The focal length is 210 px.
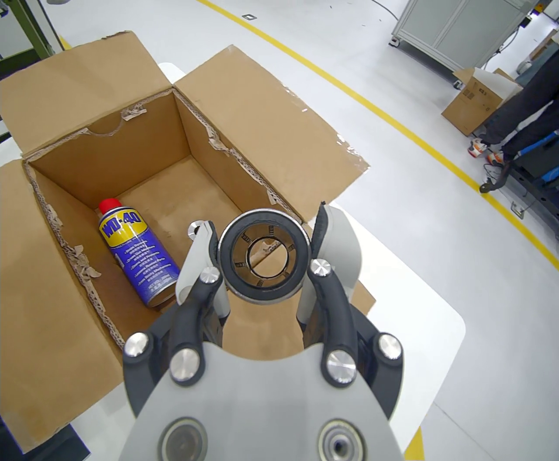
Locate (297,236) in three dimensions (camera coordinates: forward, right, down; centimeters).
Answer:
(10.7, 1.3, 0.8)

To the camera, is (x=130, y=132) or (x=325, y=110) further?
(x=325, y=110)

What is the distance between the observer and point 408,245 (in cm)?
115.8

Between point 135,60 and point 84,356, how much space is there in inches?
15.68

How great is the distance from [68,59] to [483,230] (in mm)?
1994

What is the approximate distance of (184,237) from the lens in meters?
0.388

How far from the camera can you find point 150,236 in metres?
0.330

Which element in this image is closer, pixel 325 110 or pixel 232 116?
pixel 232 116

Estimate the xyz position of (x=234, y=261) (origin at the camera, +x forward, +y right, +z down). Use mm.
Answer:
(108, -20, 21)

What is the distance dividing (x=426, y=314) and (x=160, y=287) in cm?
48.5

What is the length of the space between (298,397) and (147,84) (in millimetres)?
414

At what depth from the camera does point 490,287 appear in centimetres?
111.4

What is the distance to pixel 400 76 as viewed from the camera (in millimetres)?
1965

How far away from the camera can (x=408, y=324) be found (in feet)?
1.255

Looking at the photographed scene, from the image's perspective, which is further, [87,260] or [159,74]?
[159,74]

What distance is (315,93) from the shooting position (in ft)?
5.401

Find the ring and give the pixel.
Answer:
(264, 294)

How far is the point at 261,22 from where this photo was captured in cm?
204.9
